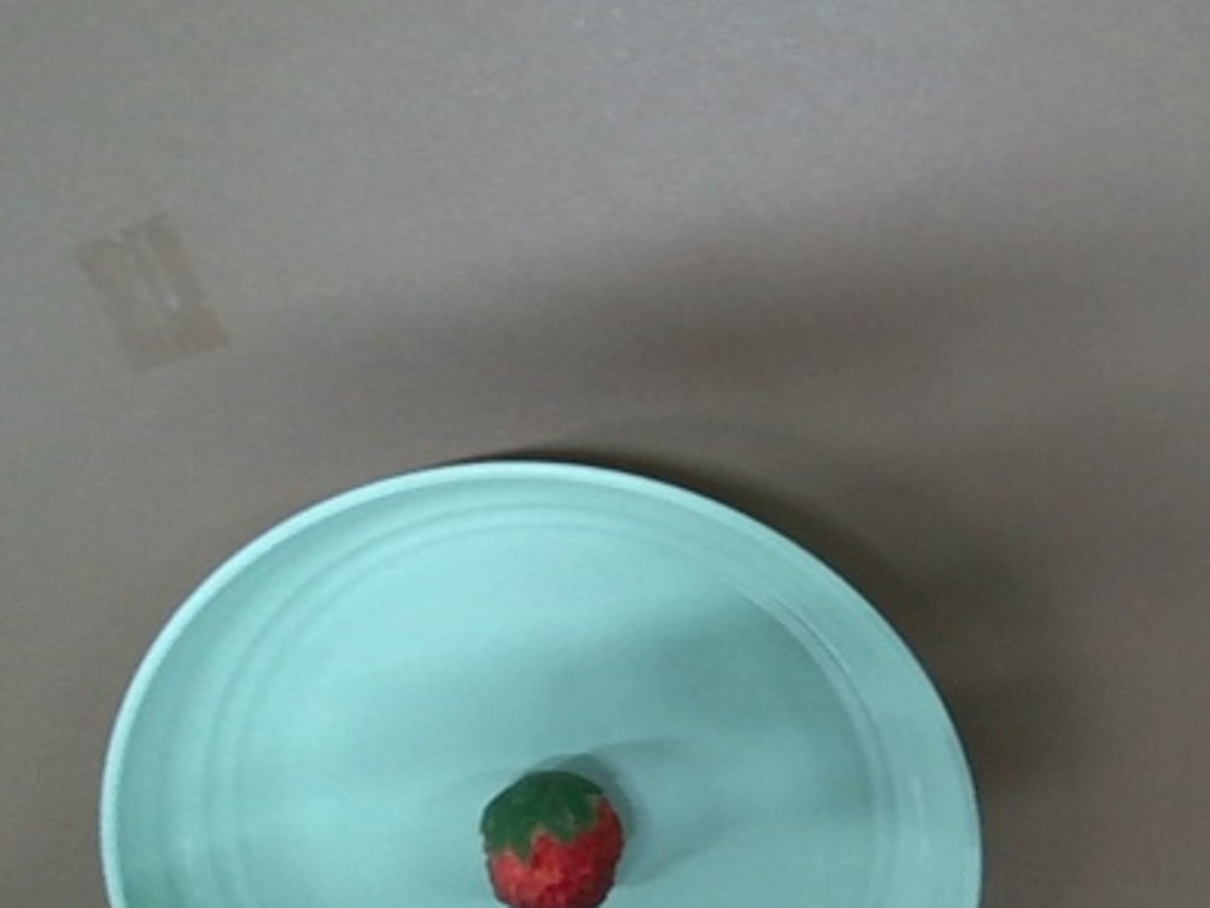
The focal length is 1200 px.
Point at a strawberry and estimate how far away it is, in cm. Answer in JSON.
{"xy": [550, 832], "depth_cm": 26.4}
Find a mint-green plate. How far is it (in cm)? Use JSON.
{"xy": [446, 631], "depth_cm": 27.6}
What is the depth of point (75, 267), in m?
0.26
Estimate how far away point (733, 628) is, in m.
0.28
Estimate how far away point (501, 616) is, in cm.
27.5
